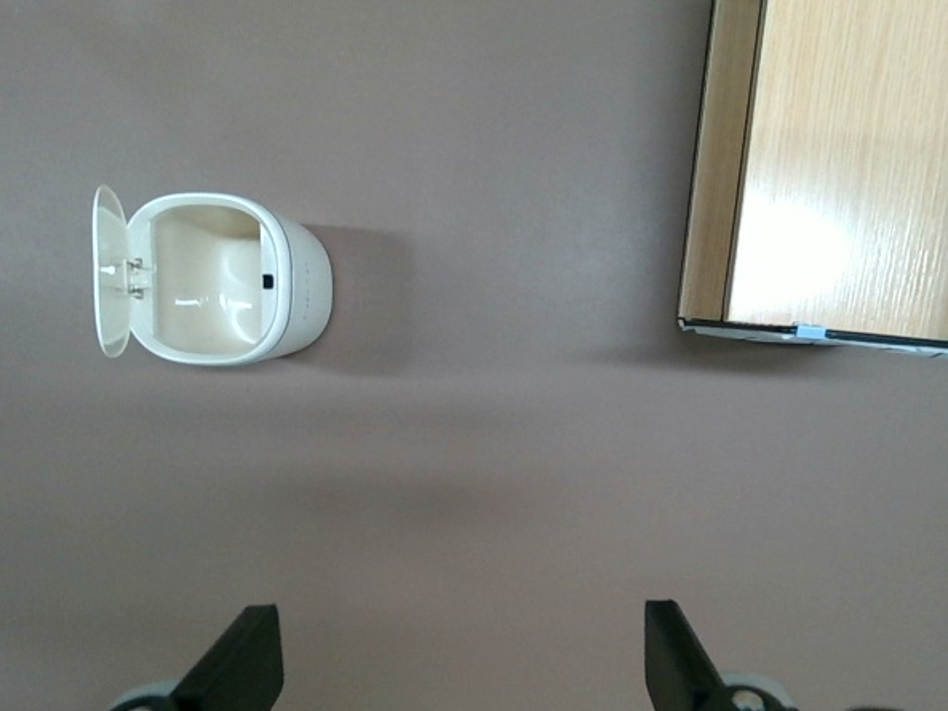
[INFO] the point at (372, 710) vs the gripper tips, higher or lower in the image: lower
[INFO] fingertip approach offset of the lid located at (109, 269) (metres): 0.30
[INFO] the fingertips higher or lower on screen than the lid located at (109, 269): lower
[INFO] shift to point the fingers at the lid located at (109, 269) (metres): left 0.28, up 0.10
